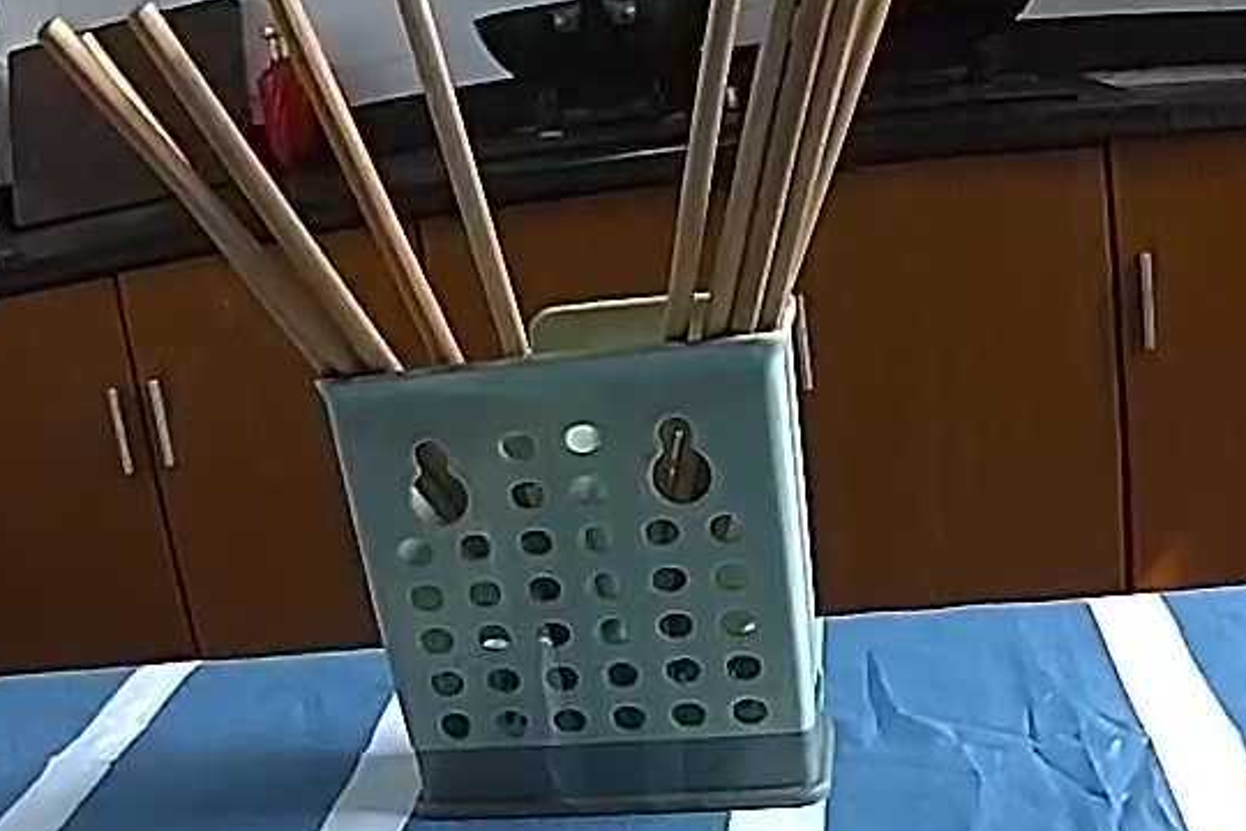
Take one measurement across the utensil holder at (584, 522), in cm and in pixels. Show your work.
Real size ≈ 13.0 cm
Opposite edges: (371, 590), (808, 538)
Size in the image = √((808 − 371)² + (590 − 538)²) = 440 px
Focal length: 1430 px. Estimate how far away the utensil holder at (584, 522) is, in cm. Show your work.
Depth = focal length × real size ÷ size in the image = 1430 × 13.0 ÷ 440 = 42.2 cm
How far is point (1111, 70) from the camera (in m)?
1.932
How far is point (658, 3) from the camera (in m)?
1.590
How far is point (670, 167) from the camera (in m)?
1.472
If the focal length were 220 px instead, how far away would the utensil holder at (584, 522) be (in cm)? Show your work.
Depth = focal length × real size ÷ size in the image = 220 × 13.0 ÷ 440 = 6.5 cm
